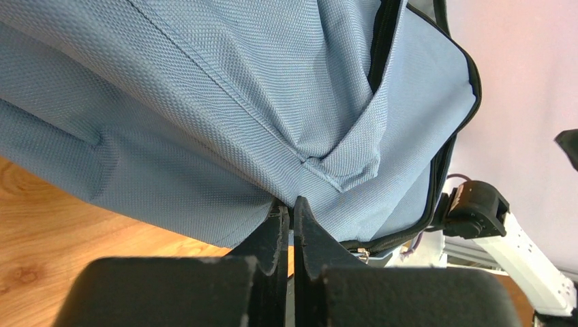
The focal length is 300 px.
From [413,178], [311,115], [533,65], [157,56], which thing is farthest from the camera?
[533,65]

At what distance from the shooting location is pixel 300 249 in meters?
0.082

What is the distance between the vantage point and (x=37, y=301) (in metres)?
0.149

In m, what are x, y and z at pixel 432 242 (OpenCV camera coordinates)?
(0.335, 0.184, 0.710)

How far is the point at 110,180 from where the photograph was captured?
12.6 centimetres

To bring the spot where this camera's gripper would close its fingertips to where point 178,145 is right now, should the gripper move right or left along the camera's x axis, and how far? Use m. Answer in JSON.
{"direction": "left", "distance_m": 0.049}

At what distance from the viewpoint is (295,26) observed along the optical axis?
0.495 ft

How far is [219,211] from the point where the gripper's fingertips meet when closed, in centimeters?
3.6

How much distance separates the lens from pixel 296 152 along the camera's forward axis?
0.474ft

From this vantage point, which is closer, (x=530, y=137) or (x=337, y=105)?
(x=337, y=105)

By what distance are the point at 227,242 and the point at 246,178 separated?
0.036 m

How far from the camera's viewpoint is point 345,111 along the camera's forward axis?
17.3 centimetres

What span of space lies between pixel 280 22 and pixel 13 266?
0.176 meters

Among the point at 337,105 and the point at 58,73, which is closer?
the point at 58,73

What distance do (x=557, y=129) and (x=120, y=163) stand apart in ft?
2.622

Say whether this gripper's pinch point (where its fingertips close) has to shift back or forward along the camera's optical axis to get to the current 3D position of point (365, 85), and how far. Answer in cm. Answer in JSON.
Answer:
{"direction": "forward", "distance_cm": 2.8}

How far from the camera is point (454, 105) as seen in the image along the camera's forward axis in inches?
11.43

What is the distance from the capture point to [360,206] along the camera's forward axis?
0.574 ft

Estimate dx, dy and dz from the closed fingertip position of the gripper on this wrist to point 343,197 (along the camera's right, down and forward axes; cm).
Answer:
(3.0, 0.1, 2.2)

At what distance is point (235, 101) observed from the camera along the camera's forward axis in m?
0.118

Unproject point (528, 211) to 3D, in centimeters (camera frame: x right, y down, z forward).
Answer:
(55.5, 10.7, 69.0)

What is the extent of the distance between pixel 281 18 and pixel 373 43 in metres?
0.087

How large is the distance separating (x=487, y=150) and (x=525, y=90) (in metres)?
0.151

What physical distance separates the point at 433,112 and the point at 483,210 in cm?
25.0

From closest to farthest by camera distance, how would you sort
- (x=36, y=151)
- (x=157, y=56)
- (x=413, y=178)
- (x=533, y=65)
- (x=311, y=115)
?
(x=157, y=56), (x=36, y=151), (x=311, y=115), (x=413, y=178), (x=533, y=65)

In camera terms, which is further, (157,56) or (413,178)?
(413,178)

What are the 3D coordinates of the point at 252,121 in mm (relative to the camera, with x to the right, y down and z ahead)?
(-18, -19, 124)
